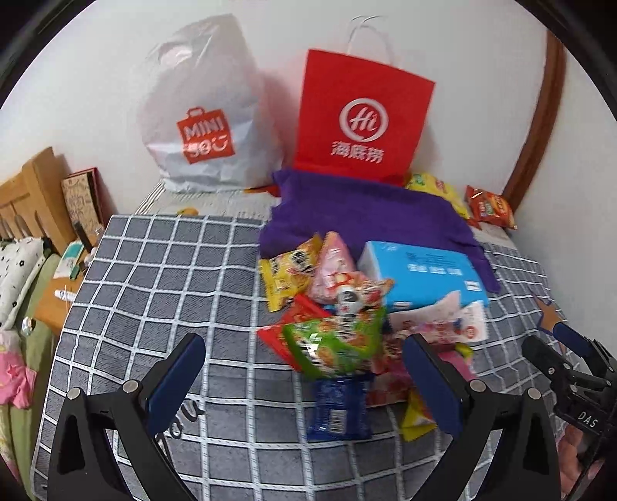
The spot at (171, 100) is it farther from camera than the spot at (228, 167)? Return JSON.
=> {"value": false}
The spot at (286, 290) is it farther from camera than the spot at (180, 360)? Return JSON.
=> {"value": true}
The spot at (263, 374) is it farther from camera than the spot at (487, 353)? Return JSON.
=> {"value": false}
